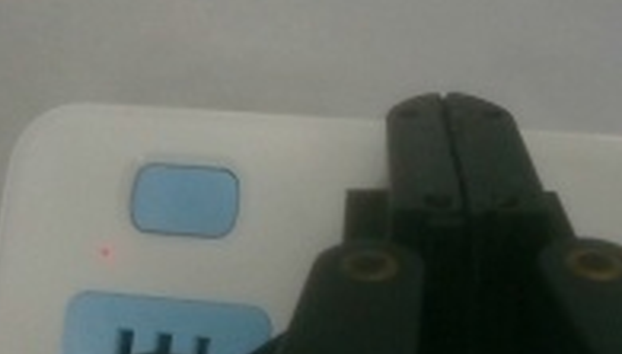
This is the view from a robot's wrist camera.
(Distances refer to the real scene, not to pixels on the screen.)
Question: The spot at pixel (106, 20) from the spot at pixel (607, 11), distance?
Answer: 10.9 centimeters

Question: The spot at pixel (78, 326) from the spot at pixel (272, 90), distance?
Answer: 5.9 centimeters

Question: The spot at pixel (429, 151) from the spot at pixel (594, 243), distance?
Answer: 2.4 centimeters

Question: distance from camera to the spot at pixel (78, 326)?
Answer: 11.9 centimeters

Question: Need depth of the spot at pixel (429, 151) from the camera.
Answer: 8.8 centimeters

Question: Which is the closer of the two, the spot at pixel (594, 243) or the spot at pixel (607, 11)?
Answer: the spot at pixel (594, 243)

Question: distance from camera to the spot at pixel (106, 20)?
Answer: 15.6 centimeters

